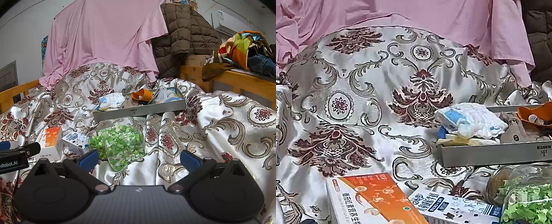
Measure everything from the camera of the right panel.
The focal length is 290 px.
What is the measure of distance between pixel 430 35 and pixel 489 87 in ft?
0.85

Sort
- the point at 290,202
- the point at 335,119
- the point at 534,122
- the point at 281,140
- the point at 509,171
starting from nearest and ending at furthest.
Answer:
1. the point at 290,202
2. the point at 509,171
3. the point at 281,140
4. the point at 534,122
5. the point at 335,119

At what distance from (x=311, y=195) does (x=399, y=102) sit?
39.8cm

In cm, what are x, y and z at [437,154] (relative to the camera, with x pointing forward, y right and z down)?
(51.0, 4.1, 7.3)

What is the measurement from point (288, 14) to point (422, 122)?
811mm

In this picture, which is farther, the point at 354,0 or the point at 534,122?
the point at 354,0

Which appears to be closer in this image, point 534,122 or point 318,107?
point 534,122

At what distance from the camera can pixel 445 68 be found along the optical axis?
0.76 metres

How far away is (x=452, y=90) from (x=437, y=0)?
583mm

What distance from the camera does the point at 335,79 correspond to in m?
0.68

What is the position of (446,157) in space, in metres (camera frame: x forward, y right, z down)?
(0.470, 0.052, 0.073)

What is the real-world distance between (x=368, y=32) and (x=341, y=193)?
67.4cm

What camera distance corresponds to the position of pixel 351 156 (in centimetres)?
44.9

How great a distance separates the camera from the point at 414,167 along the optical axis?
0.47 metres

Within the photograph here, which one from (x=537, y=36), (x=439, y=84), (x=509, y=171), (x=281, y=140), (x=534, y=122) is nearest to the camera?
(x=509, y=171)

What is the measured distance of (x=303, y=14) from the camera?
1067 mm

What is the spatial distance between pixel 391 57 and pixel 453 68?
0.535 ft

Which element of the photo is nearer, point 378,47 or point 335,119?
point 335,119

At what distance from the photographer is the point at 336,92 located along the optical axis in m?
0.65

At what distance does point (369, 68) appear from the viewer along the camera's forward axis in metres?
0.73

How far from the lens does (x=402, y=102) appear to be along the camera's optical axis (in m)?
0.70

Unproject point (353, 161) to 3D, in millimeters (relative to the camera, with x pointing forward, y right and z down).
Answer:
(441, -92, 74)

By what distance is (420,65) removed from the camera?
2.511 ft
